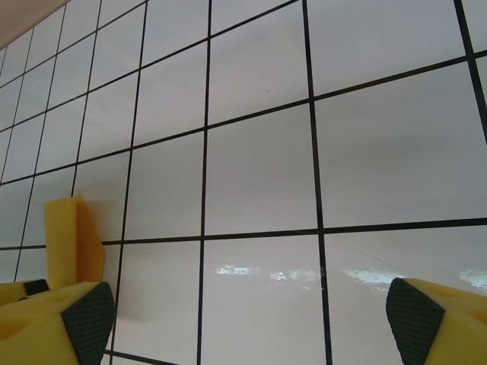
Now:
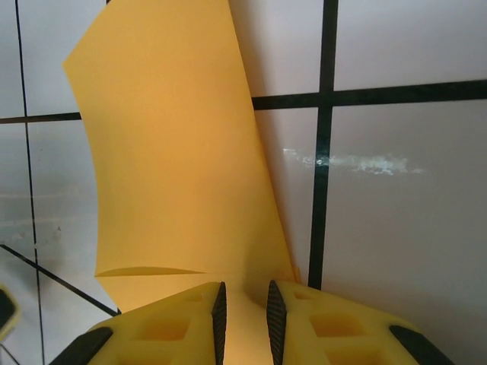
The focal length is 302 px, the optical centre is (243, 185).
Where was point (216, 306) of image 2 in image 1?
on the gripper
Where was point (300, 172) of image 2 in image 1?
[195, 262]
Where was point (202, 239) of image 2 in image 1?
[160, 294]
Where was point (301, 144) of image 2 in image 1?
[196, 252]
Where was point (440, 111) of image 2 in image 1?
[229, 241]
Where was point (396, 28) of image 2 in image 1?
[218, 218]
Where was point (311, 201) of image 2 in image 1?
[199, 272]
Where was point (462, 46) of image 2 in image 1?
[231, 224]
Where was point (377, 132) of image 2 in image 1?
[215, 248]
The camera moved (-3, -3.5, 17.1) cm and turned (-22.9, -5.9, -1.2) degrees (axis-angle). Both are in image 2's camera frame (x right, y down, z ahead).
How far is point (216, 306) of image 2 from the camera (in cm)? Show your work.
In image 1: it moves with the camera, so can't triangulate
Estimated depth ≈ 7.8 cm
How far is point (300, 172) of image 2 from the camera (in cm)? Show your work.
In image 1: (195, 262)
Lens distortion: small
Without the rotation = (195, 262) rotated by (22.9, 5.9, 1.2) degrees = (227, 138)
Parallax in x = 227 − 300 = -73 px
Pixels from centre = 227 − 243 = -16 px
Depth = (focal length × move right − pixels from centre × move ahead) ÷ parallax = (302 × (-3) − (-16) × 17.1) ÷ (-73) = (-906 − (-273.6)) ÷ (-73) = -632.4 ÷ (-73) = 8.7 cm
